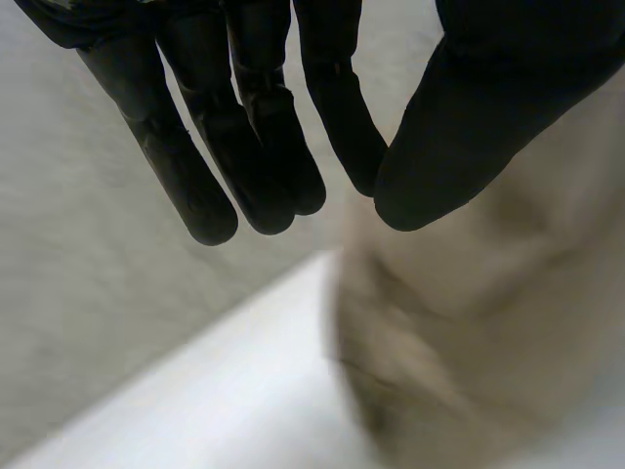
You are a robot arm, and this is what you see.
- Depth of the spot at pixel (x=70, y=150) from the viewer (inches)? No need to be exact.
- Around 21in
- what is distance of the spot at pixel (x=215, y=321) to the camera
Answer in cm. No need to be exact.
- Around 60cm
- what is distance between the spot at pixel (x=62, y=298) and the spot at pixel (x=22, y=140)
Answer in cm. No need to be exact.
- Around 21cm
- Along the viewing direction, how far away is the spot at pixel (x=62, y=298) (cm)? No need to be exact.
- Around 50cm
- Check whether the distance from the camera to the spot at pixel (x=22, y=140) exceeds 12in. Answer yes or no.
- Yes
